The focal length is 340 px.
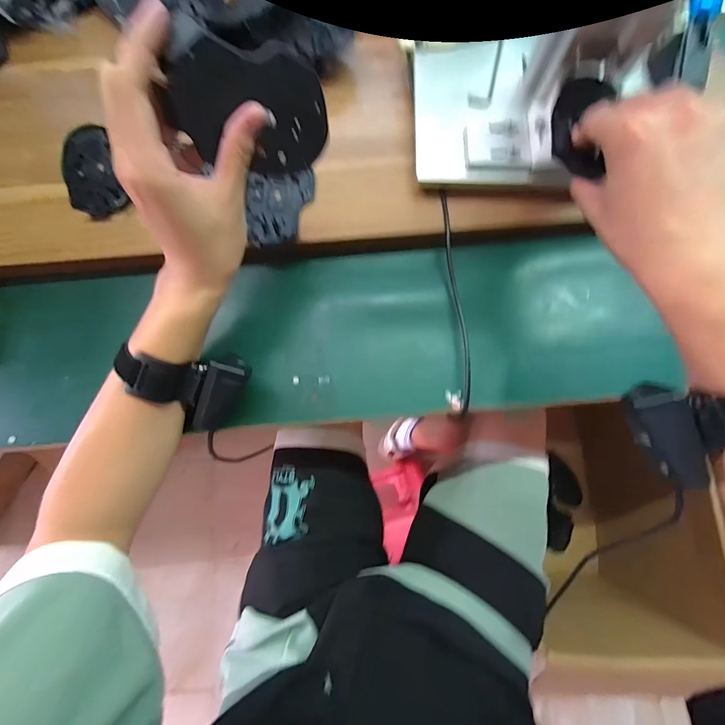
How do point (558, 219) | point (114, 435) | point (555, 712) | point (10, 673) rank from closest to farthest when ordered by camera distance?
point (10, 673)
point (114, 435)
point (558, 219)
point (555, 712)

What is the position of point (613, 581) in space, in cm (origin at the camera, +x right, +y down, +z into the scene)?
(69.8, 60.9, 94.1)

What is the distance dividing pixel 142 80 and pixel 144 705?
41.7 cm

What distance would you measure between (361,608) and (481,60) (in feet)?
2.072

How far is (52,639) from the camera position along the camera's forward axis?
0.214 metres

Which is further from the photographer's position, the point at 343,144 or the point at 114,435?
the point at 343,144

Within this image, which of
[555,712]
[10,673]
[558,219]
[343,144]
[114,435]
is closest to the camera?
[10,673]

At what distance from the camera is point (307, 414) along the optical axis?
333 mm

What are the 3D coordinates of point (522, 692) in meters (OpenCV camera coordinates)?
(0.189, 0.388, 0.398)

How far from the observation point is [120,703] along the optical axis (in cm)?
22.2

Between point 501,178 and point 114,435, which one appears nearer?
point 114,435

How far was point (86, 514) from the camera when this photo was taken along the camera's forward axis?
28.8 centimetres

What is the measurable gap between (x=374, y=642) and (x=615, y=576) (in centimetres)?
91.7

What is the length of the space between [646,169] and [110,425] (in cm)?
42.5

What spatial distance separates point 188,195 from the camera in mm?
217

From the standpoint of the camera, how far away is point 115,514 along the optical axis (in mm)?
300

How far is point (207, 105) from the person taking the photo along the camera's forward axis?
0.210 meters

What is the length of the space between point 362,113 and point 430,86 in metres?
0.076

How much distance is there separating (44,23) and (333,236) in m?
0.455

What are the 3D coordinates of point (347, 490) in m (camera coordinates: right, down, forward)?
(-0.023, 0.195, 0.514)

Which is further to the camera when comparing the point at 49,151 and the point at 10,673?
the point at 49,151

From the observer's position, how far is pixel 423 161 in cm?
33.7

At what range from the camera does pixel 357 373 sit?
344mm
